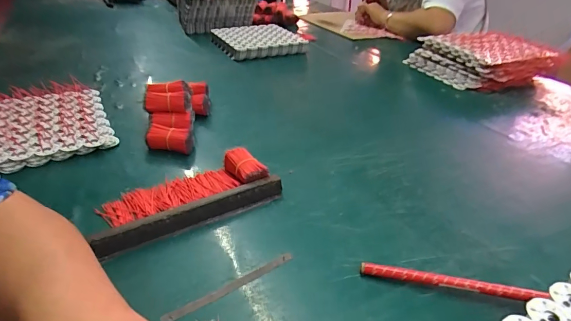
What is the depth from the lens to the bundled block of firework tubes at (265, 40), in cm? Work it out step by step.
Edge pixels: (217, 46), (306, 39)
Actual size across the line of sight ≈ 25.6 cm
Apparent size = √((306 - 217)² + (46 - 39)²) = 89 px
Focal length ≈ 370 px
Distance = focal length · actual size / apparent size = 370 · 25.6 / 89 = 106.4 cm
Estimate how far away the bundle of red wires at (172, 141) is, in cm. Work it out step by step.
Edge pixels: (145, 136), (194, 143)
Actual size across the line of sight ≈ 7.5 cm
Apparent size = √((194 - 145)² + (143 - 136)²) = 49 px
Distance = focal length · actual size / apparent size = 370 · 7.5 / 49 = 56.6 cm
